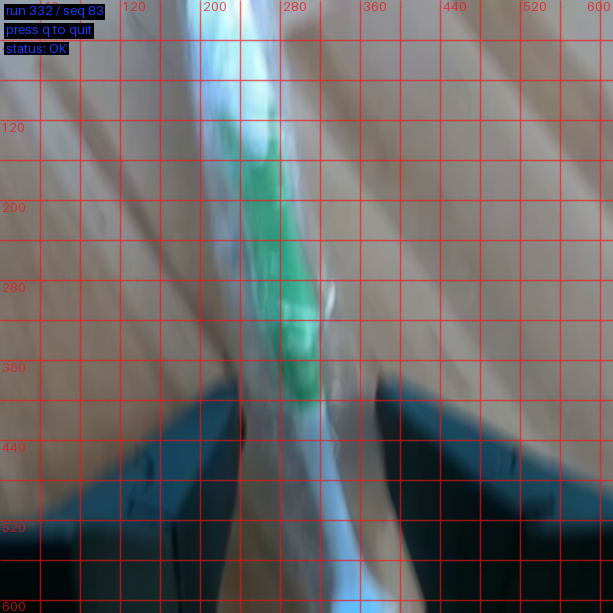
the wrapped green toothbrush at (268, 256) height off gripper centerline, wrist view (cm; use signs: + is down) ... -3
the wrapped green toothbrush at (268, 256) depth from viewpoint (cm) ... 10
